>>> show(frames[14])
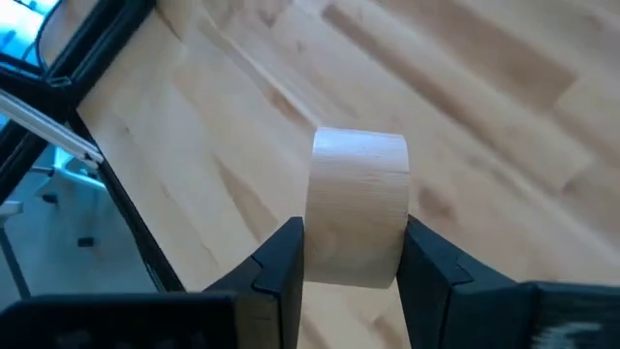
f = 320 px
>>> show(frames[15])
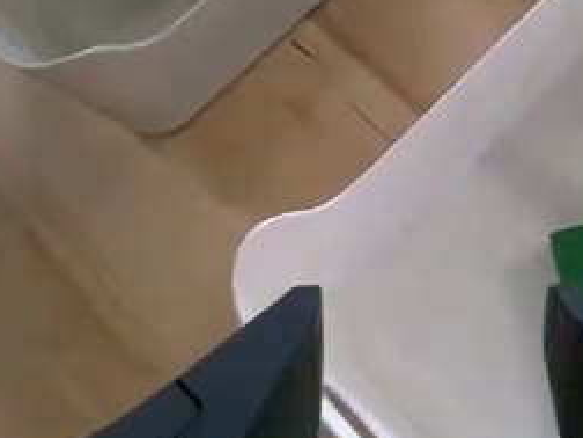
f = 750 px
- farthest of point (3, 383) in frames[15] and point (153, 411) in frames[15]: Point (3, 383) in frames[15].
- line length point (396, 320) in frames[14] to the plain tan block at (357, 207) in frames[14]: 0.21 m.
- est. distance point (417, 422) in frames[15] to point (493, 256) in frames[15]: 0.07 m.
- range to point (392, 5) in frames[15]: 0.32 m.
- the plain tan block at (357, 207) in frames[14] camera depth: 0.09 m.
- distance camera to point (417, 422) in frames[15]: 0.27 m.
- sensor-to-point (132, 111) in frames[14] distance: 0.42 m.
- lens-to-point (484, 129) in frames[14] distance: 0.26 m.
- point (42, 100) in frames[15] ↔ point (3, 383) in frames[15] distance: 0.13 m.
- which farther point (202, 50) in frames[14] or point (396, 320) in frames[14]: Point (202, 50) in frames[14].
